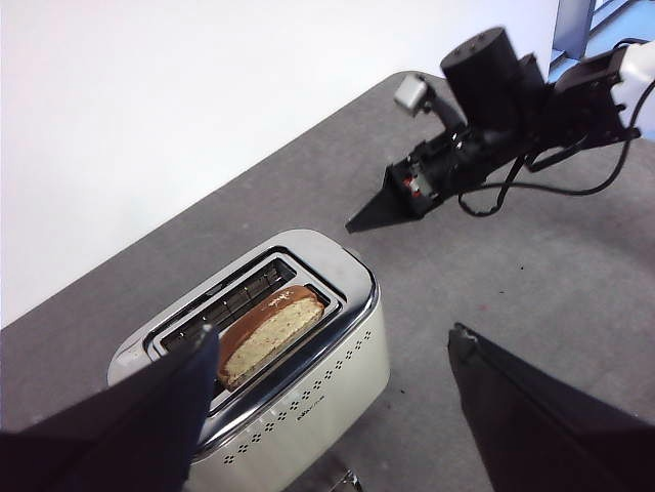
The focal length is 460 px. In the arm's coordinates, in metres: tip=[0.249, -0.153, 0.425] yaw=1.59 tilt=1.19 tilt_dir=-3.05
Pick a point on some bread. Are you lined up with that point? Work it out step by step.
Bread: pixel (268, 330)
Where the gripper would land if lowered straight down: below the picture
Error right in the picture ≈ -0.091 m
Error up in the picture ≈ 0.159 m
Picture right, in the arm's axes = (cos(yaw), sin(yaw)) = (cos(1.59), sin(1.59)) = (-0.019, 1.000)
Picture up, in the arm's axes = (-sin(yaw), cos(yaw)) = (-1.000, -0.019)
Move = error right * picture right + error up * picture up = -0.091 * (-0.019, 1.000) + 0.159 * (-1.000, -0.019) = (-0.157, -0.094) m
New position = tip + move = (0.249, -0.153) + (-0.157, -0.094) = (0.092, -0.247) m
Distance to move = sqrt((-0.157)^2 + (-0.094)^2) = 0.183 m
Lined up (within 0.02 m)? 0.183 >= 0.02, so no
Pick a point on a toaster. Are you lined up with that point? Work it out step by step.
Toaster: pixel (308, 378)
Where the gripper would land if lowered straight down: below the picture
Error right in the picture ≈ -0.066 m
Error up in the picture ≈ 0.139 m
Picture right, in the arm's axes = (cos(yaw), sin(yaw)) = (cos(1.59), sin(1.59)) = (-0.019, 1.000)
Picture up, in the arm's axes = (-sin(yaw), cos(yaw)) = (-1.000, -0.019)
Move = error right * picture right + error up * picture up = -0.066 * (-0.019, 1.000) + 0.139 * (-1.000, -0.019) = (-0.138, -0.069) m
New position = tip + move = (0.249, -0.153) + (-0.138, -0.069) = (0.111, -0.222) m
Distance to move = sqrt((-0.138)^2 + (-0.069)^2) = 0.154 m
Lined up (within 0.02 m)? 0.154 >= 0.02, so no
